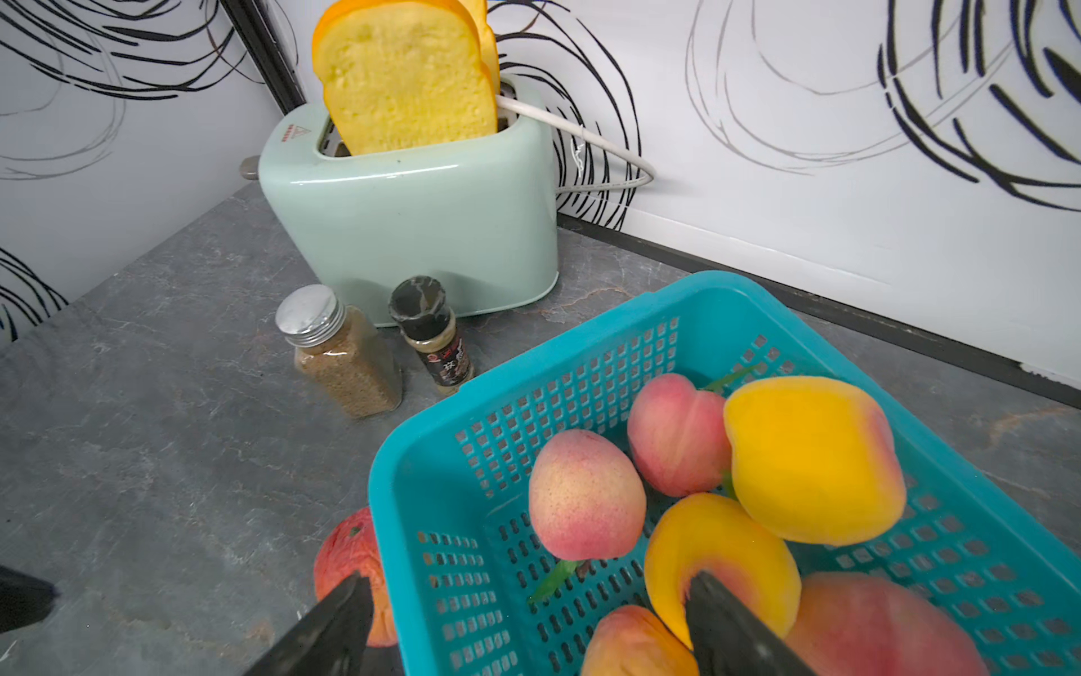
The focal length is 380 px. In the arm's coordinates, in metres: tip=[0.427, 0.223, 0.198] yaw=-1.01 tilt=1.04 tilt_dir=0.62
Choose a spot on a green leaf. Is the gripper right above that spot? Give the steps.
Green leaf: pixel (564, 569)
Spot straight below the gripper: (556, 577)
Gap right in the picture ≈ 0.005 m
Gap up in the picture ≈ 0.005 m
Picture right, in the arm's axes = (cos(yaw), sin(yaw)) = (cos(-1.01), sin(-1.01)) = (0.532, -0.847)
Picture up, in the arm's axes = (-sin(yaw), cos(yaw)) = (0.847, 0.532)
Move = gap right · picture right + gap up · picture up = 0.005 · (0.532, -0.847) + 0.005 · (0.847, 0.532) = (0.007, -0.002) m
Target = tip + move = (0.427, 0.223) + (0.007, -0.002) = (0.434, 0.221) m
Distance to move = √(0.007² + (-0.002)²) = 0.007 m
Lined up (within 0.02 m)? 0.007 < 0.02, so yes
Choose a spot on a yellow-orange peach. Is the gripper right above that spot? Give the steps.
Yellow-orange peach: pixel (816, 470)
Spot straight below the gripper: (556, 577)
Gap right in the picture ≈ 0.118 m
Gap up in the picture ≈ 0.035 m
Picture right, in the arm's axes = (cos(yaw), sin(yaw)) = (cos(-1.01), sin(-1.01)) = (0.532, -0.847)
Picture up, in the arm's axes = (-sin(yaw), cos(yaw)) = (0.847, 0.532)
Move = gap right · picture right + gap up · picture up = 0.118 · (0.532, -0.847) + 0.035 · (0.847, 0.532) = (0.092, -0.081) m
Target = tip + move = (0.427, 0.223) + (0.092, -0.081) = (0.519, 0.142) m
Distance to move = √(0.092² + (-0.081)²) = 0.123 m
Lined up (within 0.02 m)? 0.123 ≥ 0.02, so no
